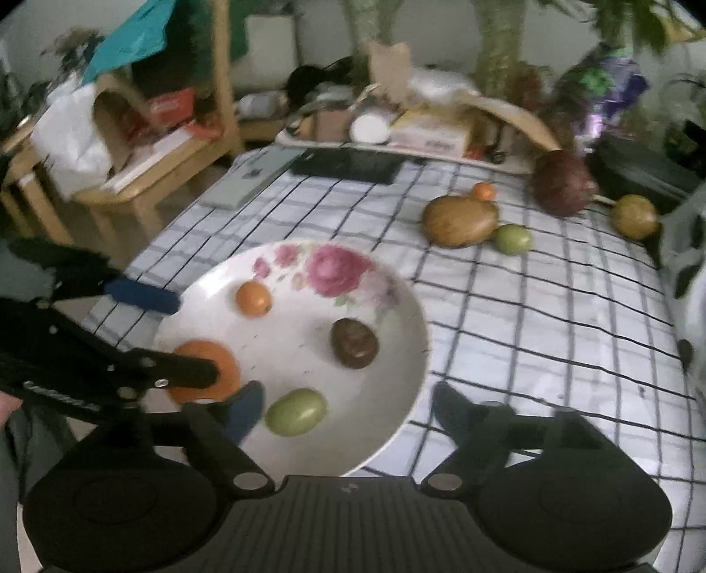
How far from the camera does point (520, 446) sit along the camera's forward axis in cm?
7.0

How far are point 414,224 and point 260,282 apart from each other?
168 mm

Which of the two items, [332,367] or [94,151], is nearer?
[332,367]

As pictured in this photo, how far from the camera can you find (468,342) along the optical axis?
0.233 m

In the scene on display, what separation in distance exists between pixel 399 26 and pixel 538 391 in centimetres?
111.2

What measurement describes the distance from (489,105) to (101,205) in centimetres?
80.9

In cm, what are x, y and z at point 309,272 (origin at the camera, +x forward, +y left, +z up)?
(28.0, 3.7, 1.2)

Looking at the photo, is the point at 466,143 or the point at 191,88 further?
the point at 191,88

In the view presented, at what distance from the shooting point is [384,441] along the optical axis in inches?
6.26

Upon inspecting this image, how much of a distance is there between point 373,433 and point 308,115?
20.37 inches

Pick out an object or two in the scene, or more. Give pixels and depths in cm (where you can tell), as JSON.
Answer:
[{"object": "large orange", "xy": [205, 351]}, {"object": "green fruit", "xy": [296, 413], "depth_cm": 17.7}]

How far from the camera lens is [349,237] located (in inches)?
12.91

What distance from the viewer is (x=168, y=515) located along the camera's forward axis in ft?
0.128

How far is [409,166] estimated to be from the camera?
422 mm

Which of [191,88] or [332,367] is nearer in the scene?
[332,367]

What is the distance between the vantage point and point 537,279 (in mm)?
267

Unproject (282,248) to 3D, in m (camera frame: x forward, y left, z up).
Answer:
(0.280, 0.060, 0.033)

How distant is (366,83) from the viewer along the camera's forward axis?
538 mm
